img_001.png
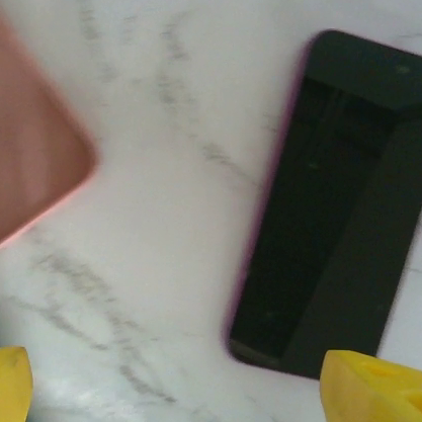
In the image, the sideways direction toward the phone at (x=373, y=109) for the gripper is right.
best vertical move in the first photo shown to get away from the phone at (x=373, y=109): down
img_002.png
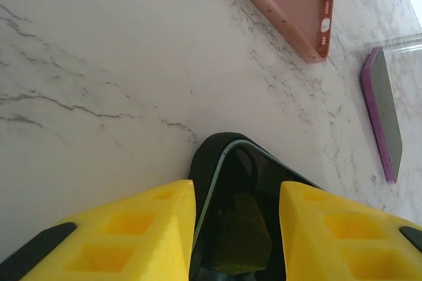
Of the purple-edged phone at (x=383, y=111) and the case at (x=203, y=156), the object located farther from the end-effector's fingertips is the purple-edged phone.
